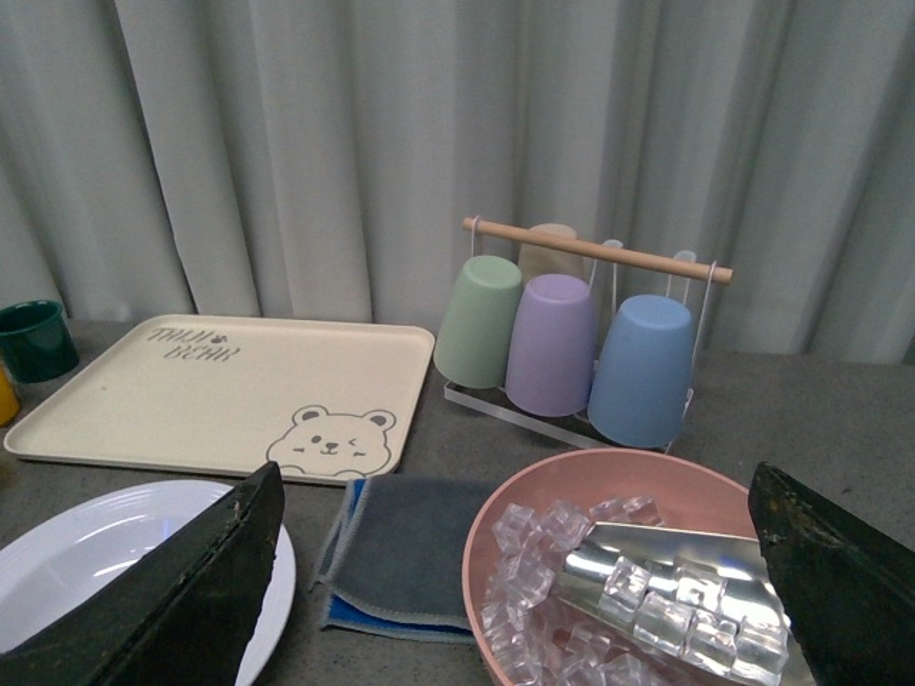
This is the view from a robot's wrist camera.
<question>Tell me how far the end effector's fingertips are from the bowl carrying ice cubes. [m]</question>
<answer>about 0.266 meters</answer>
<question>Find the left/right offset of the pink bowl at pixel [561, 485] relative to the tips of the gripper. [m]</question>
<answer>right: 0.060 meters</answer>
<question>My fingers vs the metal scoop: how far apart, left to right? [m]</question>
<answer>right: 0.111 meters</answer>
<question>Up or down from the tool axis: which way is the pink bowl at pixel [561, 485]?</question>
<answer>down</answer>
